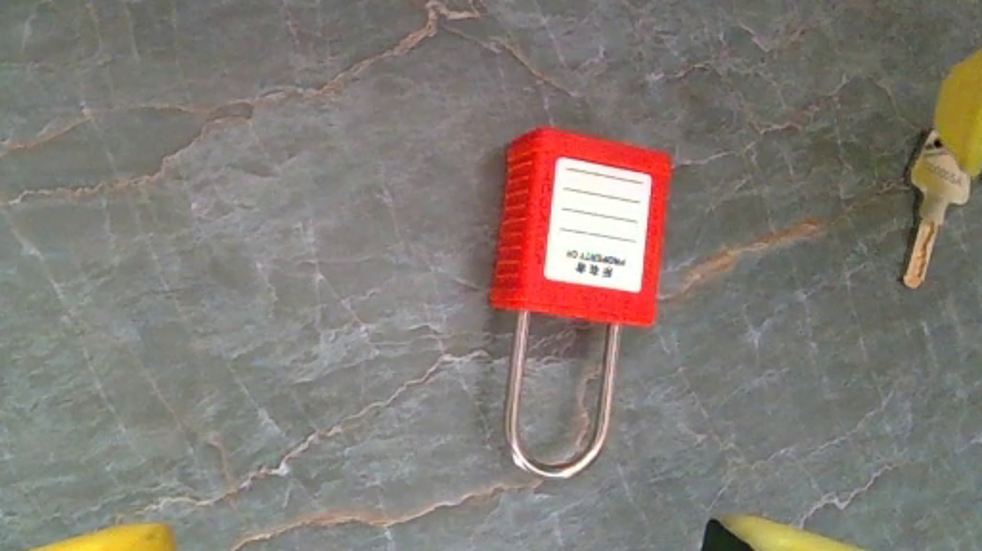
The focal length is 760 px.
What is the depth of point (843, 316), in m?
0.234
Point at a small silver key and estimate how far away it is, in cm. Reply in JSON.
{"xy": [944, 184], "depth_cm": 24.4}
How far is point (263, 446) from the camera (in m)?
0.182
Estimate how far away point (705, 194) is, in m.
0.219
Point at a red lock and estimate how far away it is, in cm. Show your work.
Location: (582, 220)
Opposite edges: (490, 294), (656, 314)
Size in the image = √((656 − 490)² + (314 − 294)²) = 167 px
Real size ≈ 4.2 cm
Depth = focal length × real size / size in the image = 760 × 4.2 / 167 = 19.1 cm
